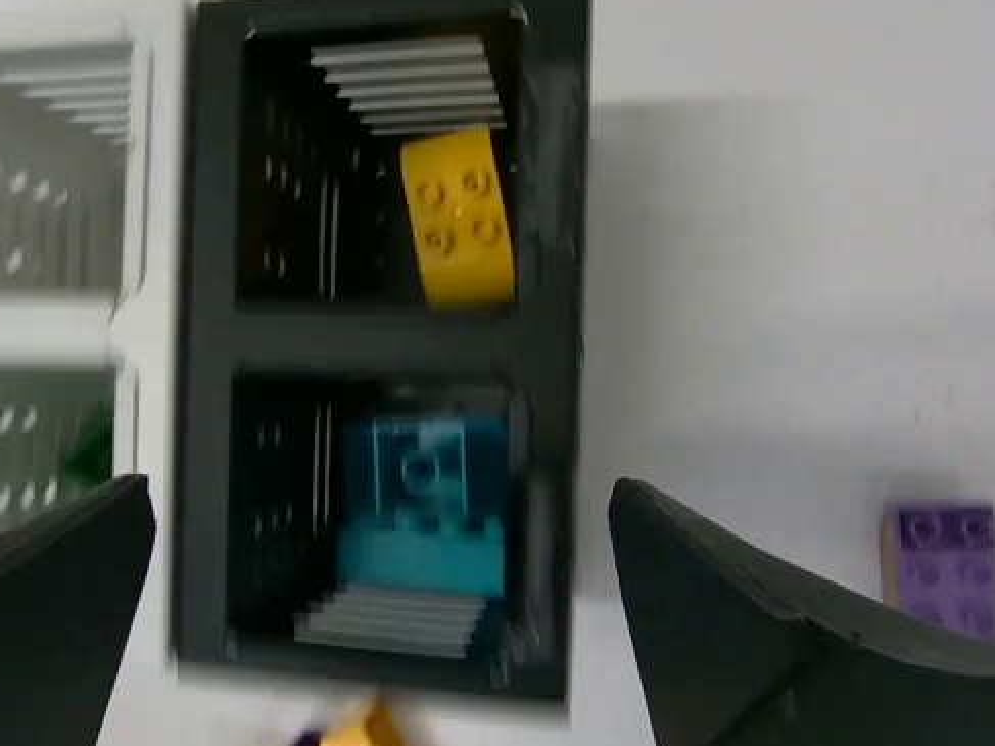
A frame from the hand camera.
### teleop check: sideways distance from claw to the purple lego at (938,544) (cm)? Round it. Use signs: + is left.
-19

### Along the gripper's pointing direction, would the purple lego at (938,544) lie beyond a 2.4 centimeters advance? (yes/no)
yes

